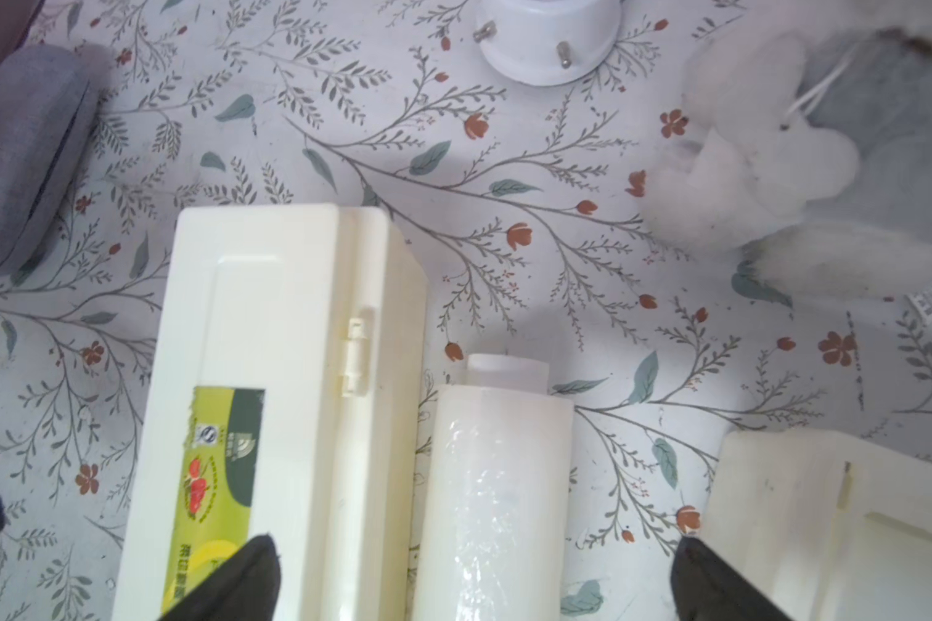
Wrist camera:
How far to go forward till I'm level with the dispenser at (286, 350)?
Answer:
Measured along the approach axis, the fingertips are short of the dispenser at (286, 350) by 7.6 centimeters.
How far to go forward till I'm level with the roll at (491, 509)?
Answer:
Measured along the approach axis, the fingertips are short of the roll at (491, 509) by 6.0 centimeters.
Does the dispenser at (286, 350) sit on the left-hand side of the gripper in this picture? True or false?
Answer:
true
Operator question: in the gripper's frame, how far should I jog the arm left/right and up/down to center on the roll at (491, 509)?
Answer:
In the gripper's frame, pointing the fingers straight at the roll at (491, 509) calls for a shift of 0.6 centimeters right and 5.1 centimeters down.
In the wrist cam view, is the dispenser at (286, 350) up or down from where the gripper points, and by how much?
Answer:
In the end effector frame, the vertical misalignment between the approach axis and the dispenser at (286, 350) is 1.0 centimeters up.
